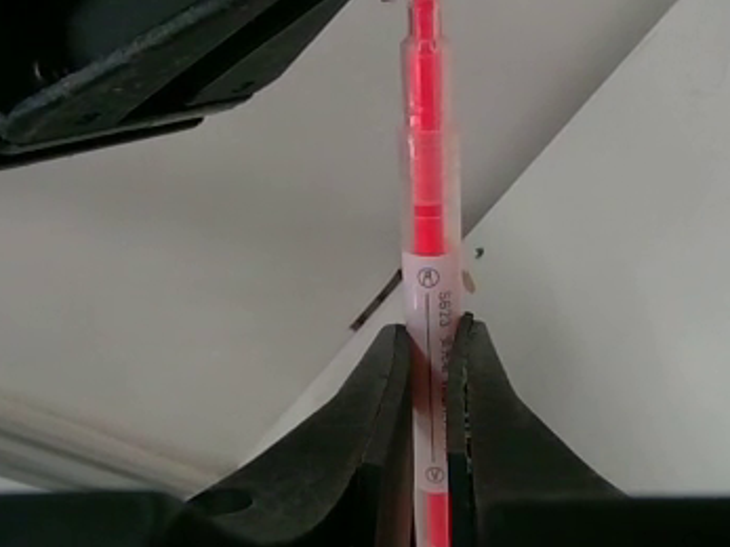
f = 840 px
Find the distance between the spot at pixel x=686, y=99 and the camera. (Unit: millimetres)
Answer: 520
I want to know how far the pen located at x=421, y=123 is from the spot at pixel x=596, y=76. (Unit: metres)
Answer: 0.559
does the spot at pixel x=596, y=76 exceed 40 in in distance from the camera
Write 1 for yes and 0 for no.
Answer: 0
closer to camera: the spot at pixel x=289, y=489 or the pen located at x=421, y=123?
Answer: spot at pixel x=289, y=489
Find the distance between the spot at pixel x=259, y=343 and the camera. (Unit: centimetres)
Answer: 74.2
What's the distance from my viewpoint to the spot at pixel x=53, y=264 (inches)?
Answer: 26.3
